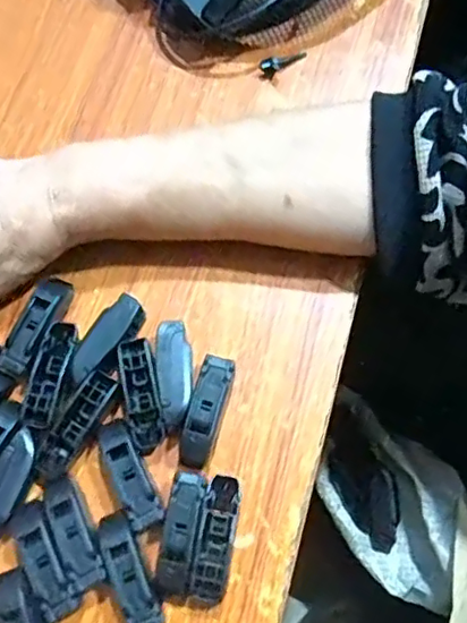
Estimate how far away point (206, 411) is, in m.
0.319
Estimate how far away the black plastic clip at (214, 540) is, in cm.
30.7
